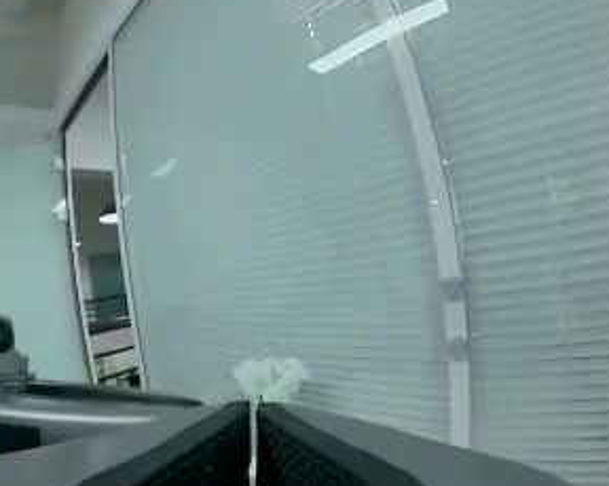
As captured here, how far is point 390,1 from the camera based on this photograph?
1.673 feet

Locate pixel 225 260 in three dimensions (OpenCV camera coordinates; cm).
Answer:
(-19.3, 4.5, 76.3)

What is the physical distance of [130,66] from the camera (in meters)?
0.996

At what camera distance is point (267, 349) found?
0.702 m

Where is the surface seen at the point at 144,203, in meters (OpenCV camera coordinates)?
(-0.520, -0.130, 0.957)

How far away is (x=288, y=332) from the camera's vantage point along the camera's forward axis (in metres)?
0.669

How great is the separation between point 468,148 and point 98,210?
2048 millimetres

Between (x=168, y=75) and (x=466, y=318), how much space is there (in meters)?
1.004

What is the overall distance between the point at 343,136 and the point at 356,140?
0.027m

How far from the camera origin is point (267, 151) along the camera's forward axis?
26.59 inches

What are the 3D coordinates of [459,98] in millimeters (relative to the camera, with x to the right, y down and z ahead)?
(249, -224, 464)

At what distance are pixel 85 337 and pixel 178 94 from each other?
1.499 m

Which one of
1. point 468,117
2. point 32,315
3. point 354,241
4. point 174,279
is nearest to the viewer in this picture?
point 468,117

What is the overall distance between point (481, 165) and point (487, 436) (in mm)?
425

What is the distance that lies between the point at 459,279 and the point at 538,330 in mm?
137

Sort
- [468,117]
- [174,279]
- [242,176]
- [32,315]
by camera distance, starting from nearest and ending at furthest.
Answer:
[468,117] < [242,176] < [174,279] < [32,315]

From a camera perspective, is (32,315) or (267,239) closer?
(267,239)

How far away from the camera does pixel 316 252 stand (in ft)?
2.057

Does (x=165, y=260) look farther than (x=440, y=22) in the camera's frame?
Yes

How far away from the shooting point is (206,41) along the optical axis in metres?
0.766

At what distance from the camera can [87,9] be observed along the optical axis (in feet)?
4.156

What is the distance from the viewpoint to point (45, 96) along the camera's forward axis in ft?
4.927

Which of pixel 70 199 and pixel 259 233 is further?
pixel 70 199
